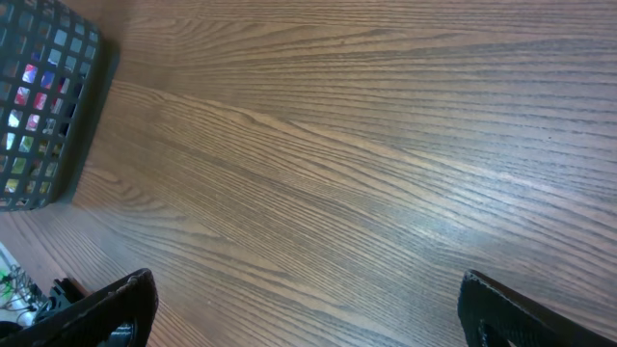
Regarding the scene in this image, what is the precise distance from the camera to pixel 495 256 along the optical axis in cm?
25.2

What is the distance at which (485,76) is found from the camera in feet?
0.908

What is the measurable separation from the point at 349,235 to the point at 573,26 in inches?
10.18

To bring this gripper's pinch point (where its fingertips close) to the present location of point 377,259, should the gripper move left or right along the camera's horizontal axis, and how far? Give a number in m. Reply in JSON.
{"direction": "right", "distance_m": 0.068}

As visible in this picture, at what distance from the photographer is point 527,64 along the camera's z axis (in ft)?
0.860

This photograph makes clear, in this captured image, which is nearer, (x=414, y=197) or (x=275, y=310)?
(x=414, y=197)

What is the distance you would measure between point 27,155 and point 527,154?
2.249 ft

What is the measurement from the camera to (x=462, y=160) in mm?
275

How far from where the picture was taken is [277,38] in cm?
40.4

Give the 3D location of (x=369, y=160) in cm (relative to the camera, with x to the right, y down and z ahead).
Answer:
(6.5, -1.2, 31.6)

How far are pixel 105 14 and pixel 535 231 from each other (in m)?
0.816

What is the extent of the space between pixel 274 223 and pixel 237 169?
3.54 inches

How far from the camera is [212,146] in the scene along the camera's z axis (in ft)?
1.410

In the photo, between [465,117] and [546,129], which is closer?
[546,129]

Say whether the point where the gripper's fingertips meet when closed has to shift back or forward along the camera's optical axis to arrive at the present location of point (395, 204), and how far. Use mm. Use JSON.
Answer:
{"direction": "forward", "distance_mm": 202}

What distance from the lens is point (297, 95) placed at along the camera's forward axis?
37.3 cm

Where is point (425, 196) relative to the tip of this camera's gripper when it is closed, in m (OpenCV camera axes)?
(0.110, -0.013, 0.190)

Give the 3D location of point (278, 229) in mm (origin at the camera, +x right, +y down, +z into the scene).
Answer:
(-31, 66, 356)

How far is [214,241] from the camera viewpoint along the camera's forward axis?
0.400 metres

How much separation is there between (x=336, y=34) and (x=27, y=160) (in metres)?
0.534

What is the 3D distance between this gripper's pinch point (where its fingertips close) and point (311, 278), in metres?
0.244

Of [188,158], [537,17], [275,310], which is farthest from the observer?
[188,158]

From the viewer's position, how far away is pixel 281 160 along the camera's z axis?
36.9 cm

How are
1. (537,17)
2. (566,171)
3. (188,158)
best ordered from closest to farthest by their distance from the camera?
1. (566,171)
2. (537,17)
3. (188,158)

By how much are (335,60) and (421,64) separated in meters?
0.096

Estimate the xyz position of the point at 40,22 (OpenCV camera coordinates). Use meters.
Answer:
(-0.407, -0.229, 0.475)

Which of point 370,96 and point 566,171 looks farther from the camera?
point 370,96
